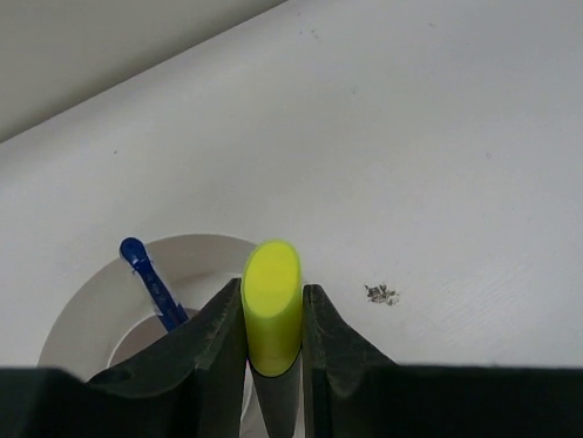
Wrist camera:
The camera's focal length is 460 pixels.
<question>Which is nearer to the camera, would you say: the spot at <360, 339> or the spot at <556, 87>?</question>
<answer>Measured from the camera, the closer of the spot at <360, 339> and the spot at <556, 87> is the spot at <360, 339>.</answer>
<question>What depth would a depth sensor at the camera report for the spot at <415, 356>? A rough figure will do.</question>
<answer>From the look of it, the spot at <415, 356> is 30 centimeters from the camera.</answer>
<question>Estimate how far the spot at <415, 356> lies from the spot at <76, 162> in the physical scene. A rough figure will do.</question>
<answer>The actual distance between the spot at <76, 162> and the spot at <415, 356> is close to 29 centimeters.</answer>
